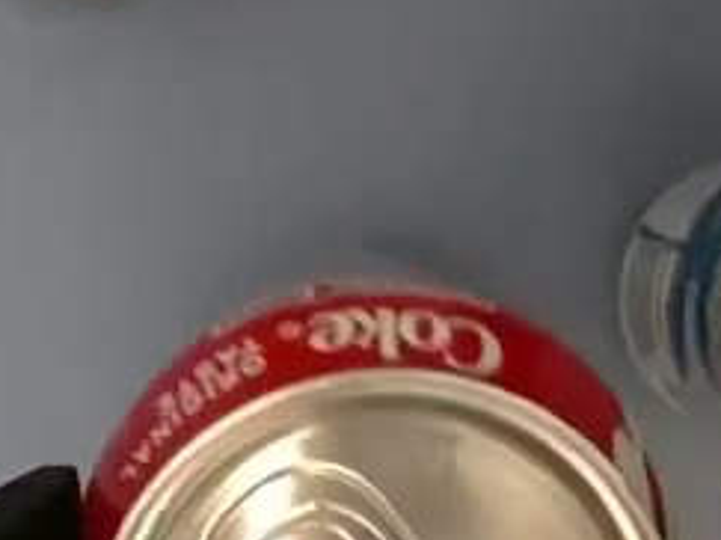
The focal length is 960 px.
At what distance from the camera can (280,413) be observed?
0.090 m

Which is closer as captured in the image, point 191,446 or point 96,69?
point 191,446

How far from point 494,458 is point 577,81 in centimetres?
12.8

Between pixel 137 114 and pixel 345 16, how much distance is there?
0.046 m

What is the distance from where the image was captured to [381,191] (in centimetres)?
20.1

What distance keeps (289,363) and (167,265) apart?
112mm

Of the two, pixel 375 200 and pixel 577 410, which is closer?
pixel 577 410

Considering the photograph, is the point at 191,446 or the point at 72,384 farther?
the point at 72,384

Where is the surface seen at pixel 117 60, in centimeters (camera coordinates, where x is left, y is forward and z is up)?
(4.9, 19.6, 4.2)

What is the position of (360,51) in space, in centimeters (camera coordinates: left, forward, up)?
(0.0, 19.9, 4.4)

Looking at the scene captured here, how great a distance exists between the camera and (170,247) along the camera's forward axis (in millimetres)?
198

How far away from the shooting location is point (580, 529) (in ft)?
0.301

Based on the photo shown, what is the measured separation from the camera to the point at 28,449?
0.652 ft

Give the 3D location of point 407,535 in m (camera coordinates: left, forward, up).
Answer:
(-0.004, 0.090, -0.025)

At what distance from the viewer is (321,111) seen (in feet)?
0.652

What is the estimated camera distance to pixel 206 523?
0.296 ft

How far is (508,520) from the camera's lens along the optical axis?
0.300ft

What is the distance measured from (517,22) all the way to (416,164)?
3.5 centimetres

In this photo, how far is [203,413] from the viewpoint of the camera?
3.61 inches

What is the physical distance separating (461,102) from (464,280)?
3.6 cm

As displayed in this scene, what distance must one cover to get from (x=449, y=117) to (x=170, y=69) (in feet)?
0.189
